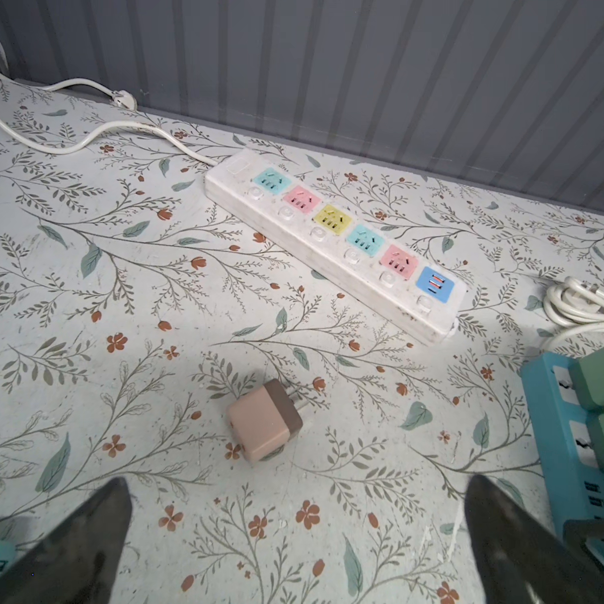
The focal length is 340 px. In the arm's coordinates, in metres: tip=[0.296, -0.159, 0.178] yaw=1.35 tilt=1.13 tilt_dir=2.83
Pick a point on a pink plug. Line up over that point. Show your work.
Pink plug: pixel (265, 423)
Spot straight below the gripper: (247, 547)
Offset right in the image ≈ 0.005 m
Offset up in the image ≈ 0.067 m
Image right, in the arm's axes = (cos(yaw), sin(yaw)) = (cos(1.35), sin(1.35)) = (0.219, 0.976)
Image up, in the arm's axes = (-sin(yaw), cos(yaw)) = (-0.976, 0.219)
Move = offset right × image right + offset up × image up = 0.005 × (0.219, 0.976) + 0.067 × (-0.976, 0.219) = (-0.064, 0.020) m
New position = tip + move = (0.296, -0.159) + (-0.064, 0.020) = (0.232, -0.139) m
Length of the move = √((-0.064)² + 0.020²) = 0.067 m
Lined up before the move (within 0.02 m)? 0.067 ≥ 0.02, so no
